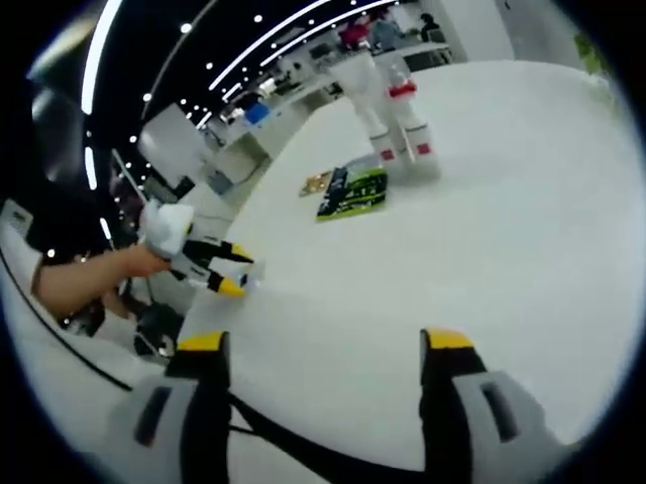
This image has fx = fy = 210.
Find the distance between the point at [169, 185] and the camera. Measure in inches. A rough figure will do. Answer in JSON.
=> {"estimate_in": 143}
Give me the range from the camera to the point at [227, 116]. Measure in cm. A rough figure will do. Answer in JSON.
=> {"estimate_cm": 416}
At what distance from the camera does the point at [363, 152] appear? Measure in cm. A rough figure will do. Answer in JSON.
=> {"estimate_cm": 40}
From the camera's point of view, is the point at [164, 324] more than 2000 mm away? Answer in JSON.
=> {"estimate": false}
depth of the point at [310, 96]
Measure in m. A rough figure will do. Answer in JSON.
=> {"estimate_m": 2.53}
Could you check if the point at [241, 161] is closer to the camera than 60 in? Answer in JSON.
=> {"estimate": false}
